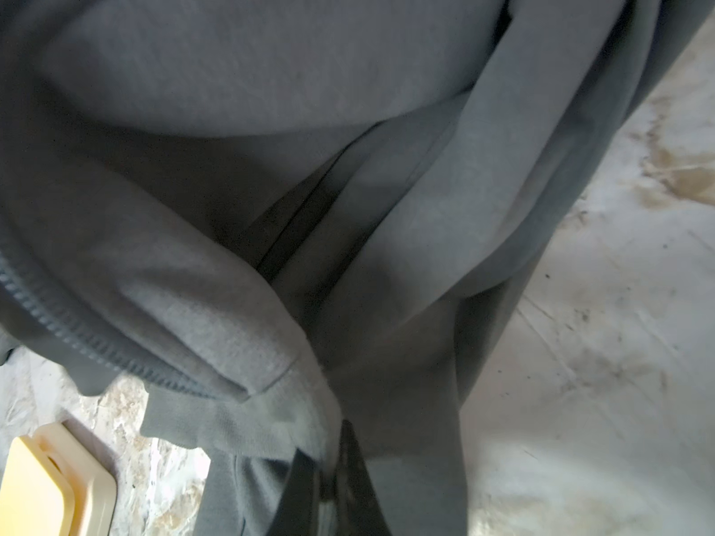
Query: how far away is the spot at (x=623, y=500) from the camera in this shot
Result: 122mm
Query: distance camera the spot at (x=635, y=428)
Result: 124mm
Query: how far away is the spot at (x=400, y=74) from the camera in this shot
Result: 87mm
